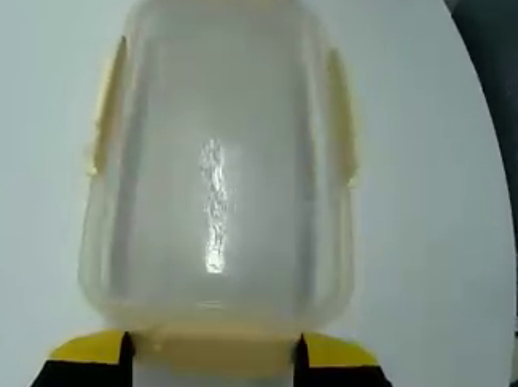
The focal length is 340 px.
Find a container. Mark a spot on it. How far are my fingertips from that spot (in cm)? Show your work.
Where the fingertips would meet: pixel (210, 307), depth ≈ 12.4 cm
Container: pixel (219, 220), depth ≈ 16.8 cm
Forward = object depth - fingertip depth = 16.8 - 12.4 = 4.4 cm
Right of the fingertips ≈ 0.4 cm
Down from the fingertips ≈ -2.9 cm
Distance = sqrt(forward^2 + right^2 + down^2) = sqrt(4.4^2 + 0.4^2 + (-2.9)^2) = 5.3 cm
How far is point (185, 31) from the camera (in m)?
0.223
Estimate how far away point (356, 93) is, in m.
0.215
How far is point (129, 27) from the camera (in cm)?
22.5
